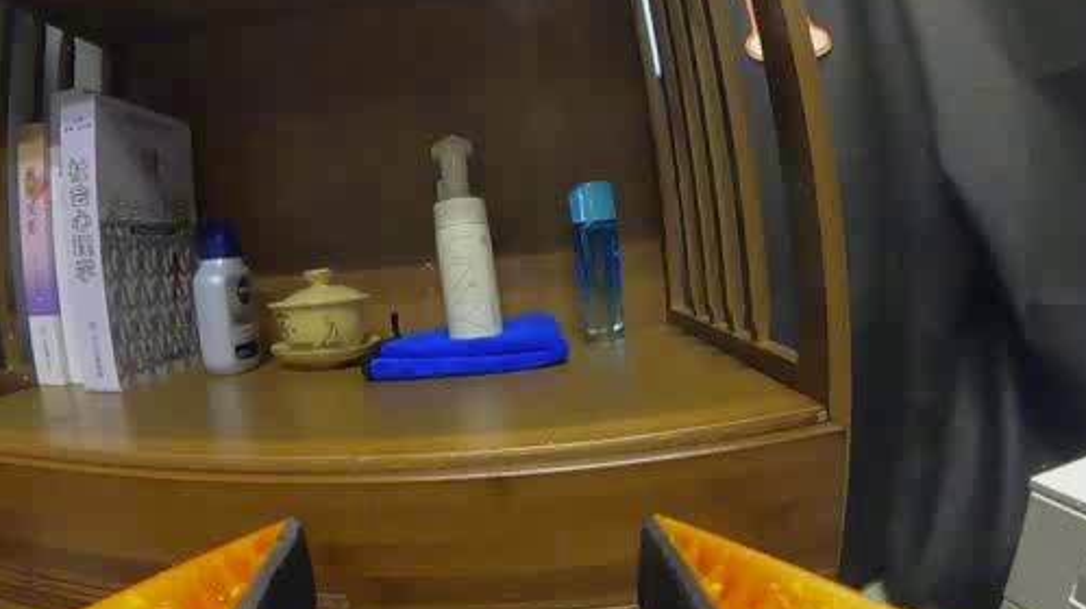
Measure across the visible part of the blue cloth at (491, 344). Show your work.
Real span ~ 13.4 cm
Opposite edges: (373, 358), (563, 337)
Span in the image = sqrt((563 - 373)**2 + (358 - 337)**2) = 191 px
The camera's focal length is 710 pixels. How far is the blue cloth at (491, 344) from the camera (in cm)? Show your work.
Depth = focal length * real span / span in the image = 710 * 13.4 / 191 = 49.8 cm
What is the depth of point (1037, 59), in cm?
78.8
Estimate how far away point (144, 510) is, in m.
0.293
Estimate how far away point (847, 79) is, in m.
1.118
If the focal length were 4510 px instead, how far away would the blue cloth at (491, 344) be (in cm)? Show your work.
Depth = focal length * real span / span in the image = 4510 * 13.4 / 191 = 316.4 cm
